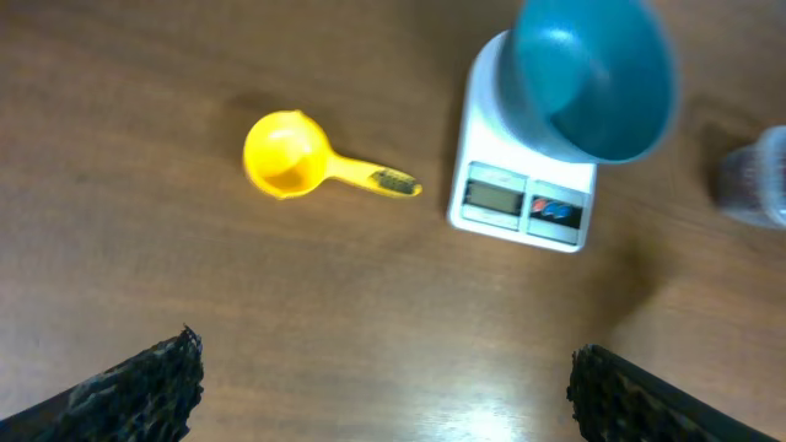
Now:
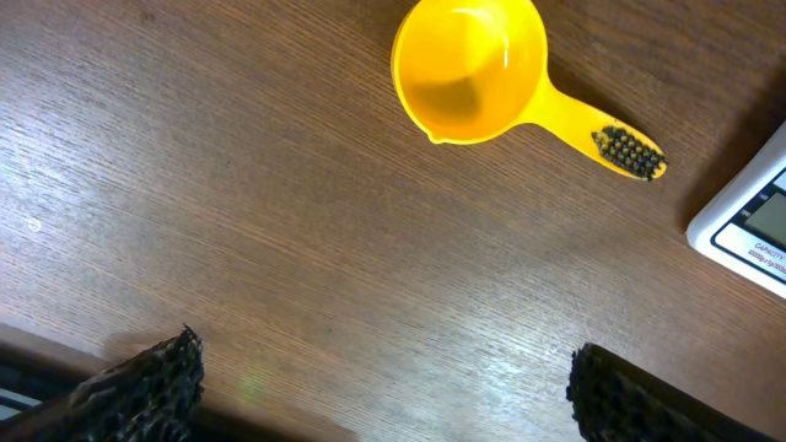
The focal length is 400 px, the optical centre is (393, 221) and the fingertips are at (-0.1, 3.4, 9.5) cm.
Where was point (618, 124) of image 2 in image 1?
[382, 168]
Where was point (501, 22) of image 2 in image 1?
[300, 135]
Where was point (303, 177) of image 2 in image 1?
[205, 253]
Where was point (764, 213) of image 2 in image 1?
[475, 193]
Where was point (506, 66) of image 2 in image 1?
[310, 155]
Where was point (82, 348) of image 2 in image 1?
out of view
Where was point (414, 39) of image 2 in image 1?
[255, 154]
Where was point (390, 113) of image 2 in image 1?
[251, 198]
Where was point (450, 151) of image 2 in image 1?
[294, 210]
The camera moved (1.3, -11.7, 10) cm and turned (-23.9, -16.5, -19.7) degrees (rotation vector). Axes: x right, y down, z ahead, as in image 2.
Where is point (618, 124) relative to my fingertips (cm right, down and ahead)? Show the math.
In image 1: (382, 168)
Lens distortion: small
Corrected for the turn = (382, 168) rotated by (23.9, 16.5, 19.7) degrees = (563, -6)
Parallax in y = -6 - 124 = -130 px
Pixels from centre = -6 - 221 = -227 px
Depth = (focal length × move down - pixels from centre × move ahead) / parallax = (400 × (-11.7) - (-227) × 10) / (-130) = (-4680 - (-2270)) / (-130) = -2410 / (-130) = 18.5 cm
Right of the camera = (x - centre x) × depth / focal length = (618 - 393) × 18.5 / 400 = 10.4 cm
Down from the camera = (y - centre y) × depth / focal length = (124 - 221) × 18.5 / 400 = -4.5 cm
From the fingertips = (right, down, depth) - fingertips = (10.4, -4.5, 18.5) - (-0.1, 3.4, 9.5) = (10.5, -7.9, 9.0) cm
If I closed now, would that point be between the fingertips? no
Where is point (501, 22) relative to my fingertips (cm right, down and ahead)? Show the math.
In image 1: (300, 135)
Lens distortion: small
Corrected for the turn = (300, 135) rotated by (23.9, 16.5, 19.7) degrees = (483, -77)
Parallax in y = -77 - 22 = -99 px
Pixels from centre = -77 - 221 = -298 px
Depth = (focal length × move down - pixels from centre × move ahead) / parallax = (400 × (-11.7) - (-298) × 10) / (-99) = (-4680 - (-2980)) / (-99) = -1700 / (-99) = 17.2 cm
Right of the camera = (x - centre x) × depth / focal length = (501 - 393) × 17.2 / 400 = 4.6 cm
Down from the camera = (y - centre y) × depth / focal length = (22 - 221) × 17.2 / 400 = -8.6 cm
From the fingertips = (right, down, depth) - fingertips = (4.6, -8.6, 17.2) - (-0.1, 3.4, 9.5) = (4.7, -12.0, 7.7) cm
If I closed now, would that point be between the fingertips? no
